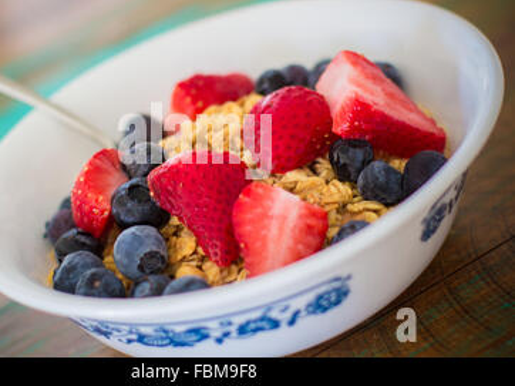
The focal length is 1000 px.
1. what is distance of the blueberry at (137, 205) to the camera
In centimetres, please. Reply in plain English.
The blueberry at (137, 205) is at a depth of 27.6 centimetres.
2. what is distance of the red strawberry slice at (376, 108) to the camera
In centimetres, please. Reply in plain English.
The red strawberry slice at (376, 108) is at a depth of 27.6 centimetres.
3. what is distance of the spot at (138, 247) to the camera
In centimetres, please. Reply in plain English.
The spot at (138, 247) is at a depth of 26.2 centimetres.
